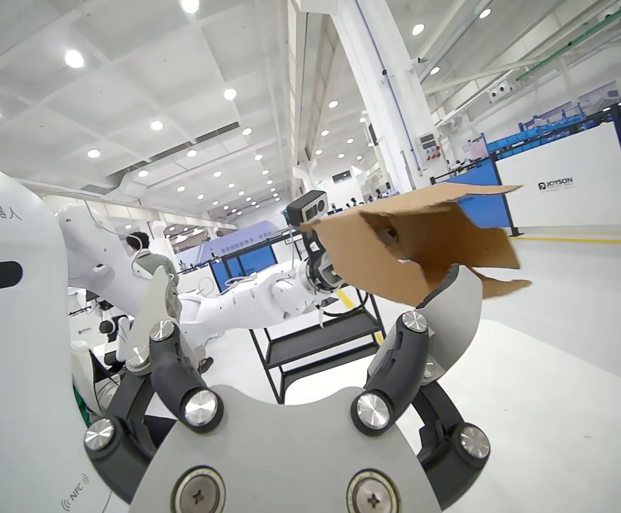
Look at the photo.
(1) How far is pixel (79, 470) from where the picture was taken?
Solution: 228 millimeters
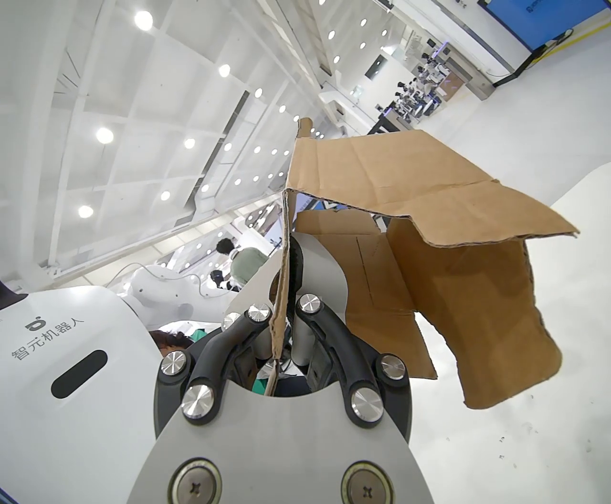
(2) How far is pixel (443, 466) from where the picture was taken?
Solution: 291 millimeters
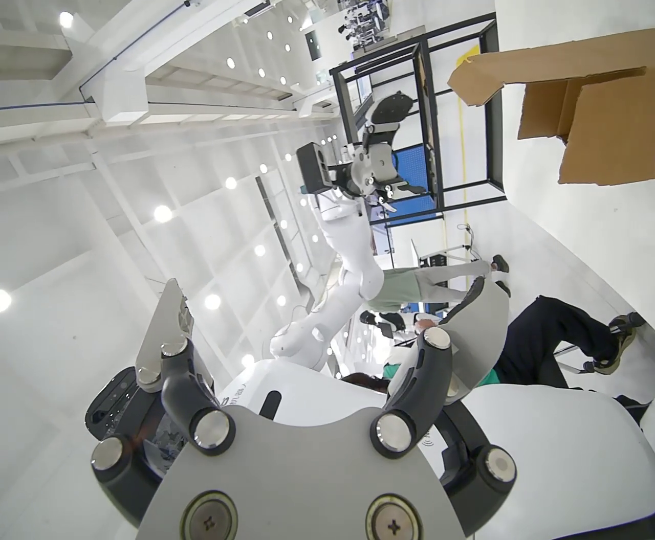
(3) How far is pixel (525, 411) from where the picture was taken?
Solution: 281 millimeters
